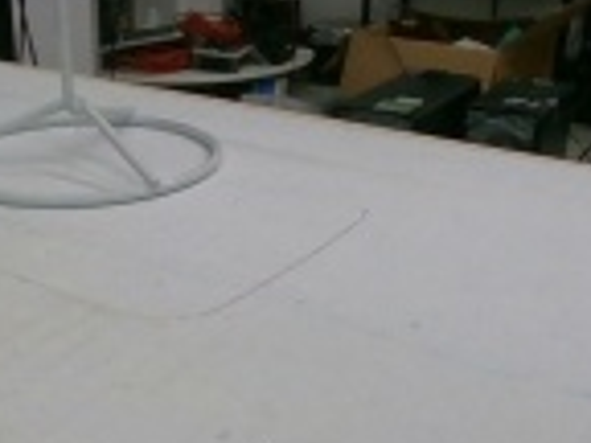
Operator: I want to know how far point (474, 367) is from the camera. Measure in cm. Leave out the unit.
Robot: 26
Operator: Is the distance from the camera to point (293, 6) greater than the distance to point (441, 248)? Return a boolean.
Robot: True
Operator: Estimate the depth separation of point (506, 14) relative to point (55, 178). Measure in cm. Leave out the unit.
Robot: 269
